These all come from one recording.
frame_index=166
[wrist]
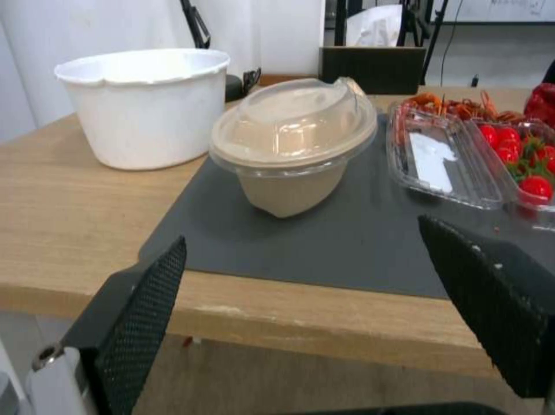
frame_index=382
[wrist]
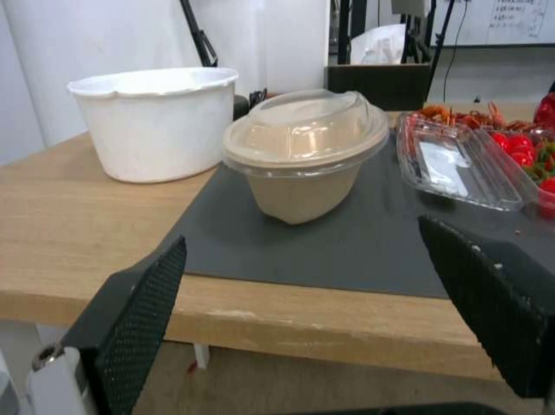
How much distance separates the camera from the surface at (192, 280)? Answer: 22.3 centimetres
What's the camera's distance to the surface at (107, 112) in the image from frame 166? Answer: 32.5 centimetres
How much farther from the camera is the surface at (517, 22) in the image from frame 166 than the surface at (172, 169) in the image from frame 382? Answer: 185.6 centimetres
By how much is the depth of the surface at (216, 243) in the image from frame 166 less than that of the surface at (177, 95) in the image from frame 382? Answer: 6.7 centimetres
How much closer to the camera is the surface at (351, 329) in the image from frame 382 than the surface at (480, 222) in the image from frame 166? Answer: 8.9 centimetres
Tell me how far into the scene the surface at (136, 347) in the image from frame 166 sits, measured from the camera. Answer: 7.9 centimetres
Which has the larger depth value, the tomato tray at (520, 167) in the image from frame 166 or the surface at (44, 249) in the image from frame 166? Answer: The tomato tray at (520, 167) in the image from frame 166
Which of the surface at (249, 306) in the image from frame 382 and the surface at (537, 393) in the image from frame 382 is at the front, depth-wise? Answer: The surface at (537, 393) in the image from frame 382
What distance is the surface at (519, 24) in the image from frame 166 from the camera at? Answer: 224.9 centimetres
